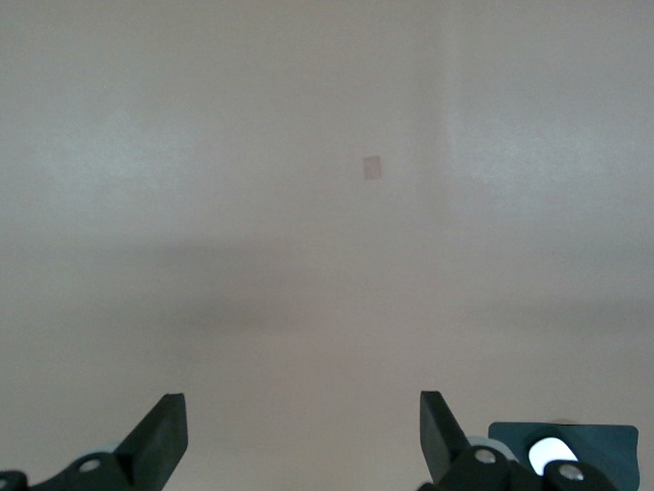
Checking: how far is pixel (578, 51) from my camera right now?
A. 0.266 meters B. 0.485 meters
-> B
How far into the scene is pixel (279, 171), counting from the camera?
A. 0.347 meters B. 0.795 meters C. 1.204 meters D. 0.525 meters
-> D
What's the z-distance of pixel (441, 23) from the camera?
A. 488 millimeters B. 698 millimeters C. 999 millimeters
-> A
